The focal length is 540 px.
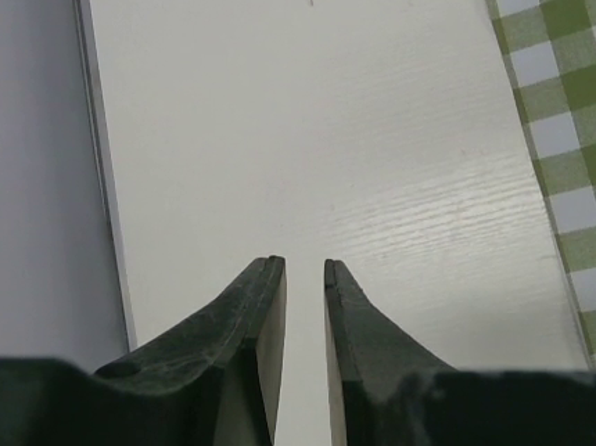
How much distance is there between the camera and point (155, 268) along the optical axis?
428 millimetres

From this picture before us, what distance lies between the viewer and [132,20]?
45.5cm

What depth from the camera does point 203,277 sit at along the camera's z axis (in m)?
0.411

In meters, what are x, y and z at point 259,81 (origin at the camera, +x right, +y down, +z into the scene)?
(-0.028, -0.107, 0.405)

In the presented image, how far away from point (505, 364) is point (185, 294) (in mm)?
232

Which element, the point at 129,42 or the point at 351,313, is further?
the point at 129,42

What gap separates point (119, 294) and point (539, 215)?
352 mm

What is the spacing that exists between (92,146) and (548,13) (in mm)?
389

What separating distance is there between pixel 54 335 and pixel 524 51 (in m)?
0.388

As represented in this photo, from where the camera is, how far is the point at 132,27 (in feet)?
1.491

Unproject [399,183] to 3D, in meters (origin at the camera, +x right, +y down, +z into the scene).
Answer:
(0.068, -0.026, 0.360)

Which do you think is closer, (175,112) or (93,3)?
(175,112)

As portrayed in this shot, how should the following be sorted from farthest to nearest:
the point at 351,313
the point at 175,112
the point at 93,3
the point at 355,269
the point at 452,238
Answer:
1. the point at 93,3
2. the point at 175,112
3. the point at 355,269
4. the point at 452,238
5. the point at 351,313

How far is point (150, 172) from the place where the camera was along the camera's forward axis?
0.437m

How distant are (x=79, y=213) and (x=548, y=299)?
371 millimetres

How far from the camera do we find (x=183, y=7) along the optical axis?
1.432 ft

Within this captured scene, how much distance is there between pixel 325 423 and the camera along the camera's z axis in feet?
1.206

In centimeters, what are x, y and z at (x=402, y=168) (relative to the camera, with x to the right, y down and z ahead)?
(7.0, -3.7, 36.0)

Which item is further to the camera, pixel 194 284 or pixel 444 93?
pixel 194 284

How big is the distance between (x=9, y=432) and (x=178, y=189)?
402mm

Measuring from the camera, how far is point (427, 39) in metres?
0.360

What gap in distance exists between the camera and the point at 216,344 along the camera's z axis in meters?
0.086

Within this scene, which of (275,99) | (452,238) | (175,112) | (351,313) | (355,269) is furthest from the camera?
(175,112)
